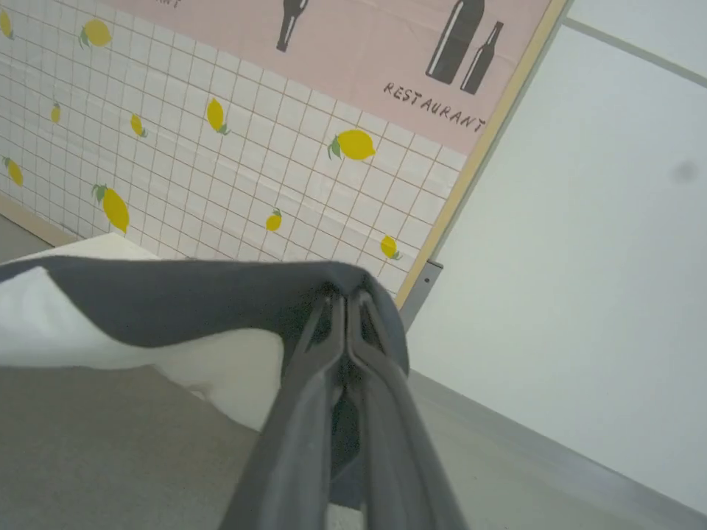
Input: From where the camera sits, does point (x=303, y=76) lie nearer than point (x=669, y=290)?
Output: yes
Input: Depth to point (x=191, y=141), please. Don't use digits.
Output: twenty-eight inches
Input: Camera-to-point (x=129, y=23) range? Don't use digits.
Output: twenty-six inches
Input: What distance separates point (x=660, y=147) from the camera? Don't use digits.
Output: twenty-seven inches
